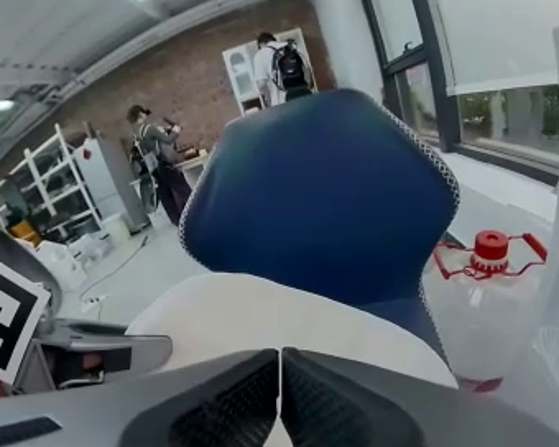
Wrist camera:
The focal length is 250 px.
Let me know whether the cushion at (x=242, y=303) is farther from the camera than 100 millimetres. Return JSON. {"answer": true}
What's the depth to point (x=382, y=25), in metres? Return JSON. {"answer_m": 1.783}
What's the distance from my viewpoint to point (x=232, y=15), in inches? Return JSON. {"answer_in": 106.8}
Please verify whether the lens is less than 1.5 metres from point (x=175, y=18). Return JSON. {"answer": false}
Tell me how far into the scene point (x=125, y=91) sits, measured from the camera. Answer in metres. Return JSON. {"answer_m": 3.108}
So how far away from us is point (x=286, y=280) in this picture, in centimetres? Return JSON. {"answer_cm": 46.9}
